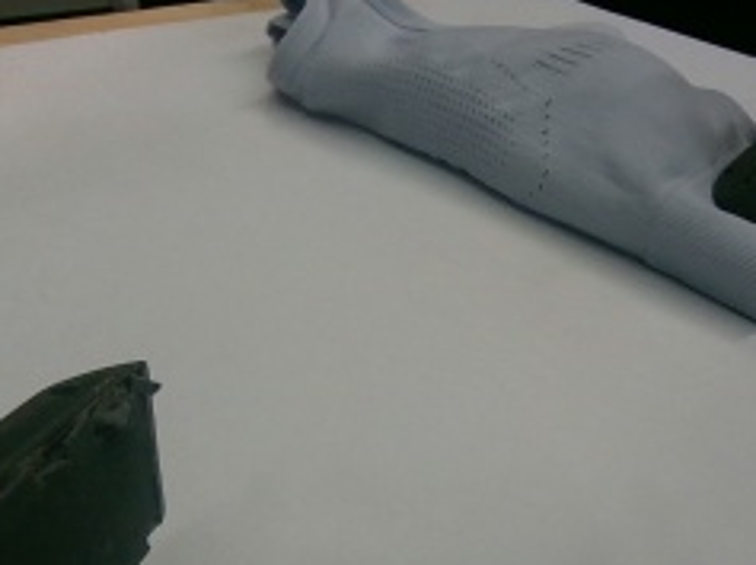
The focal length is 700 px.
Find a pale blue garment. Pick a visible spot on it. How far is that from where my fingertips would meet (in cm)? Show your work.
Where the fingertips would meet: at (480, 416), depth ~ 11.4 cm
Pale blue garment: at (553, 110), depth ~ 29.0 cm
Ahead = object depth - fingertip depth = 29.0 - 11.4 = 17.6 cm
Right of the fingertips ~ 4.6 cm
Down from the fingertips ~ -11.7 cm
Straight-line distance = sqrt(ahead**2 + right**2 + down**2) = sqrt(17.6**2 + 4.6**2 + (-11.7)**2) = 21.6 cm
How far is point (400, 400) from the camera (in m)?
0.205
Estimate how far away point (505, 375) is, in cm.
21.9
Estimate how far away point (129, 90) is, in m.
0.355
